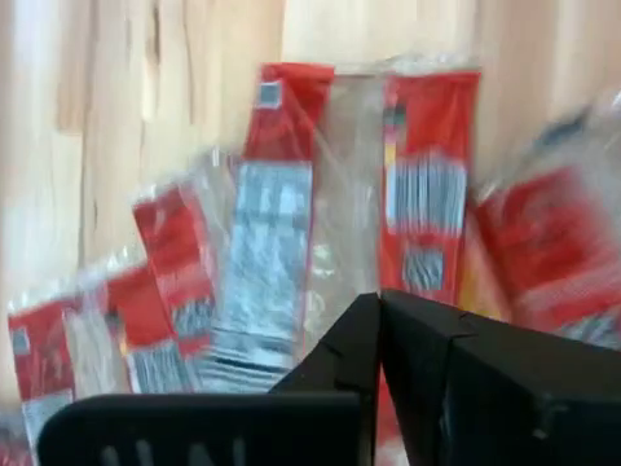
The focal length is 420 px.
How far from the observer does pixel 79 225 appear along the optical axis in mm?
302

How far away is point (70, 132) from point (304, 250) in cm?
20.7

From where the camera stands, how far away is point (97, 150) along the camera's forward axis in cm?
30.0

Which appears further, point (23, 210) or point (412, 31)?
point (23, 210)

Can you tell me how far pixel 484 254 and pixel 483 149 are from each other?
0.05m

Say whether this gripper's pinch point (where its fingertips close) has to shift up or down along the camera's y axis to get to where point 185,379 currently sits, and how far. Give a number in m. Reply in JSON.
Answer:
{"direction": "down", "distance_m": 0.063}

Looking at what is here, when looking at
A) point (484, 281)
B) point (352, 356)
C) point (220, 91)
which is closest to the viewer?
point (352, 356)

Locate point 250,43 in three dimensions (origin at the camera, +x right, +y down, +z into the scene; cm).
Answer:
(-3.7, -11.6, 26.1)

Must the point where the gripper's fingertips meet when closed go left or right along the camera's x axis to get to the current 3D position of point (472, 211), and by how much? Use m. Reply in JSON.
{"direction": "right", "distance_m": 0.062}

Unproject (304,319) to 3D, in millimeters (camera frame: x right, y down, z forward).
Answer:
(-3, 45, 219)

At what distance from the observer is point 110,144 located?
296 millimetres

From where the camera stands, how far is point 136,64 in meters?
0.29

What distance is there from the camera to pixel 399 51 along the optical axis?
0.737 feet

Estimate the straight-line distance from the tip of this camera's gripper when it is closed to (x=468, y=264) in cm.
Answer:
10.3

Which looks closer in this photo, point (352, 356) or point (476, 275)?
point (352, 356)

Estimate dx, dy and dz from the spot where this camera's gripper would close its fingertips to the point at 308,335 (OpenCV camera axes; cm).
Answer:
(-1.8, 3.3, 10.9)

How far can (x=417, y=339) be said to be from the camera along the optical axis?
0.230ft

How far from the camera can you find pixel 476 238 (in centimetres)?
19.6

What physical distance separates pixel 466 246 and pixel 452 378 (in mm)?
150

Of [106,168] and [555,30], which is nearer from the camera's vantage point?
[555,30]

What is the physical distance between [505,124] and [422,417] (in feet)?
0.59

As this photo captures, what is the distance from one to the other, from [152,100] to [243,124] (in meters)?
0.07

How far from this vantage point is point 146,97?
0.29 metres

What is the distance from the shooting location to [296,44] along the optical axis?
24.8 cm

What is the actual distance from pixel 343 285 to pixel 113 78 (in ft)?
0.72

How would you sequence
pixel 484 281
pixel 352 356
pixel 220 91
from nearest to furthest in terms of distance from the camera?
pixel 352 356 < pixel 484 281 < pixel 220 91

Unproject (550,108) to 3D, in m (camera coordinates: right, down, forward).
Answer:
(0.116, -0.060, 0.195)
